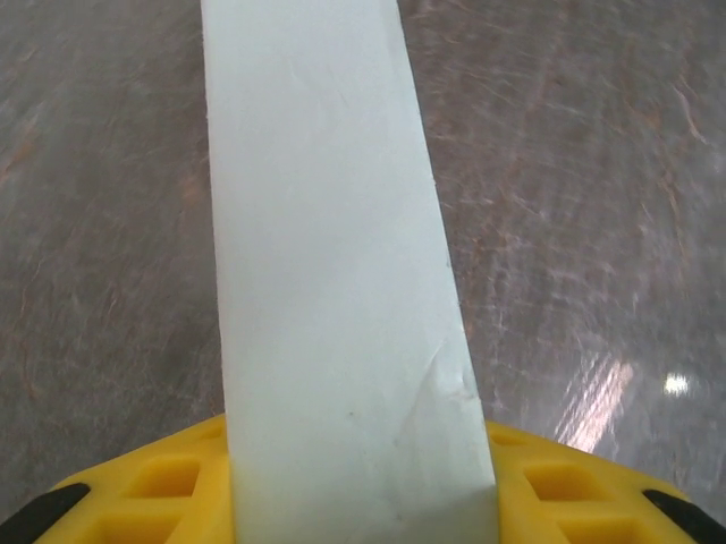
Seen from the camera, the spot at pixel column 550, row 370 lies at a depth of 227 millimeters.
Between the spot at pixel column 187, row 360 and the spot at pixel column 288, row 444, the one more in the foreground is the spot at pixel column 288, row 444.
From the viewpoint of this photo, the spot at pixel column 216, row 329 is 225 millimeters away.
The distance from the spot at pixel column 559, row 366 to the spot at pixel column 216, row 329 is 176 millimeters.
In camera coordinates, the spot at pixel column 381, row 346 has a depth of 70 millimeters.
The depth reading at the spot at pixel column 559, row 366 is 228 millimeters.
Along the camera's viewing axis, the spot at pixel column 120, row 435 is 207 millimeters out.
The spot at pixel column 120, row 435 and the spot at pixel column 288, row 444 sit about 180 millimeters from each other.
